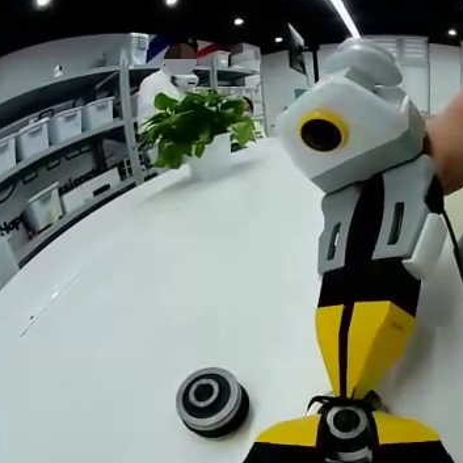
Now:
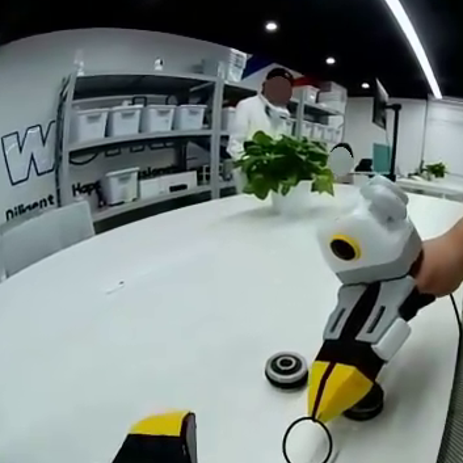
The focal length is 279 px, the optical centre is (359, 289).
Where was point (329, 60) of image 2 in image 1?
[237, 21]
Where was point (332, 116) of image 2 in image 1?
[248, 76]
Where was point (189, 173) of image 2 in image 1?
[110, 172]
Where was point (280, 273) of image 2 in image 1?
[196, 243]
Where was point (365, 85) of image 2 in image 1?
[278, 40]
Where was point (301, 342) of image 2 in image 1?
[229, 340]
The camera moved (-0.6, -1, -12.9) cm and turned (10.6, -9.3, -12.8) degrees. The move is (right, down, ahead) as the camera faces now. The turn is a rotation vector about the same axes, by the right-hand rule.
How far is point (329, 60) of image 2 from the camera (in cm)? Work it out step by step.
Same point in image 1: (237, 21)
Lens distortion: too large to triangulate
Depth ~ 348.7 cm
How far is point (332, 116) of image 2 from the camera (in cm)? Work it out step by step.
Same point in image 1: (248, 76)
Lens distortion: too large to triangulate
Depth ~ 410.3 cm
